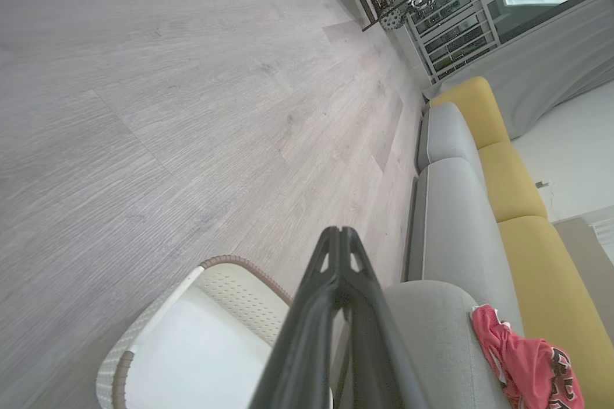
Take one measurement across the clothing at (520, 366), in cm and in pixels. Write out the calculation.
Actual size ≈ 13.0 cm
Opposite edges: (499, 378), (557, 347)
Size in the image = √((557 − 499)² + (378 − 347)²) = 66 px
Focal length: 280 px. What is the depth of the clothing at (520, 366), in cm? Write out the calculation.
Distance = focal length × actual size ÷ size in the image = 280 × 13.0 ÷ 66 = 55.2 cm
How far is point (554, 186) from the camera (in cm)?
242.2
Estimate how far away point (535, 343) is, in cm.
55.1
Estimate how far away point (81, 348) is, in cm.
35.0
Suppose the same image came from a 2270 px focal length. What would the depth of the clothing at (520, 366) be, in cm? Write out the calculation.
Distance = focal length × actual size ÷ size in the image = 2270 × 13.0 ÷ 66 = 447.1 cm
